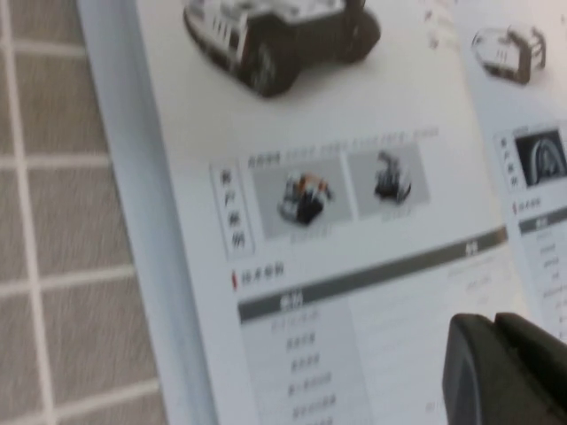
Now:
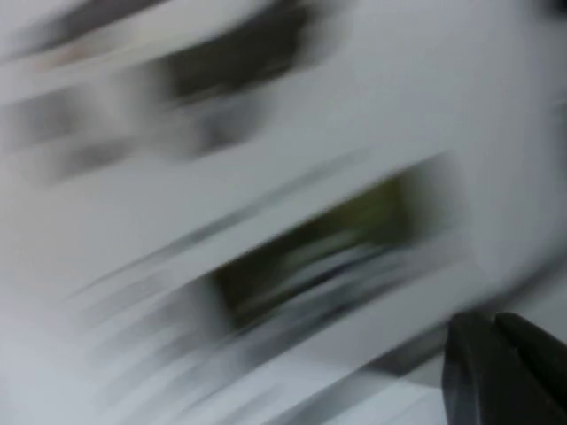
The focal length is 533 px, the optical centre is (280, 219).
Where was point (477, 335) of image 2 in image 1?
on the gripper
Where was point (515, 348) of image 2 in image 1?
on the gripper
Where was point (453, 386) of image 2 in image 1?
on the gripper
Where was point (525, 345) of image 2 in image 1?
on the gripper
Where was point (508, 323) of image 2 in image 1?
on the gripper
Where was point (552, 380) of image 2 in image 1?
on the gripper
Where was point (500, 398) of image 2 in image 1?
on the gripper
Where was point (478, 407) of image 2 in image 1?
on the gripper
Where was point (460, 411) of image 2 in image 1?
on the gripper
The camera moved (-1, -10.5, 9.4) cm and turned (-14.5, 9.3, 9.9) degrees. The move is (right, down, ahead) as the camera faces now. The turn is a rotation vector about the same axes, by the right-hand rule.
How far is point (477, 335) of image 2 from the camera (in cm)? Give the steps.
Same point in image 1: it moves with the camera, so can't triangulate
Depth by eye ≈ 9.9 cm
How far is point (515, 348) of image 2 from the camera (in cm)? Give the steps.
Same point in image 1: it moves with the camera, so can't triangulate
Depth by eye ≈ 9.5 cm
